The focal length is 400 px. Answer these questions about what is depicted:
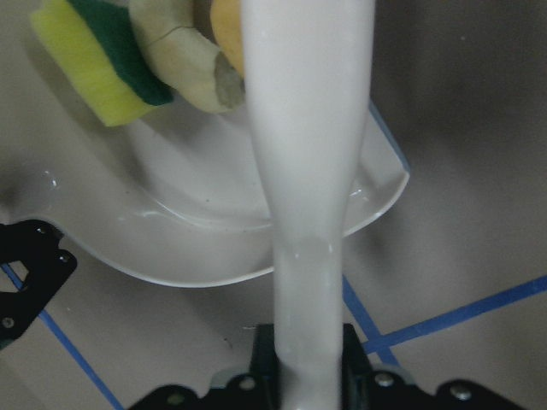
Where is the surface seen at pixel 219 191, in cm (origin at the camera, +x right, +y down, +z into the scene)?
(-3.8, -0.7, 25.1)

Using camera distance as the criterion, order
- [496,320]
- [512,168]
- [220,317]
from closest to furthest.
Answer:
[512,168]
[496,320]
[220,317]

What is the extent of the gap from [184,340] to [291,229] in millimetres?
216

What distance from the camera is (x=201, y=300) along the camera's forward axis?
0.286m

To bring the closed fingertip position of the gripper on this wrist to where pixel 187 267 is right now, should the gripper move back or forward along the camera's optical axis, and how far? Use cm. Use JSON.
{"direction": "forward", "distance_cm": 6.4}

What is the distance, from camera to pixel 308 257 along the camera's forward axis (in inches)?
4.94

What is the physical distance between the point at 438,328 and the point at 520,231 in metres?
0.079

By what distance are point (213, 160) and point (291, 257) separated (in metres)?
0.135

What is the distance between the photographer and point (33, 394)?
36.3 centimetres

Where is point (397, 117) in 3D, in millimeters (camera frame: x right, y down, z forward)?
(64, -46, 215)

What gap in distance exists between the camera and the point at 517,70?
196 millimetres

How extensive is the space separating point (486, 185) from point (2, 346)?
24.8 centimetres

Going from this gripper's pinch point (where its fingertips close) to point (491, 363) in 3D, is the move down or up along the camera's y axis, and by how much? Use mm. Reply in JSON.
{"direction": "down", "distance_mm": 44}

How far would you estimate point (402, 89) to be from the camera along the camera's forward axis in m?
0.210

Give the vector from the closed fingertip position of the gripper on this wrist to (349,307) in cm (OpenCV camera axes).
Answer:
(3.6, 0.9, 10.2)

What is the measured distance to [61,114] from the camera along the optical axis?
0.243 metres

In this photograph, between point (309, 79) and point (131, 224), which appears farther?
point (131, 224)

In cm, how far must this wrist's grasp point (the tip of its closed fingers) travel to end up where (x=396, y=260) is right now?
10.6

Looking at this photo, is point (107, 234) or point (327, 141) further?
point (107, 234)

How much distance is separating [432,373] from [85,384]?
0.287m

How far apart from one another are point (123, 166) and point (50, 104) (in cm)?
5.5

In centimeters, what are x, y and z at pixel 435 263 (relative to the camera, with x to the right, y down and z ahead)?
(9.5, 3.7, 23.8)

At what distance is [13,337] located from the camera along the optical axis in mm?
169

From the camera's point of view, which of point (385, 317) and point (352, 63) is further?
point (385, 317)

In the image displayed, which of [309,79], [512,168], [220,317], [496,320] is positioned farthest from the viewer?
[220,317]

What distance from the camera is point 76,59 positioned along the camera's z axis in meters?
0.191

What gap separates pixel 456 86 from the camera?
0.204 m
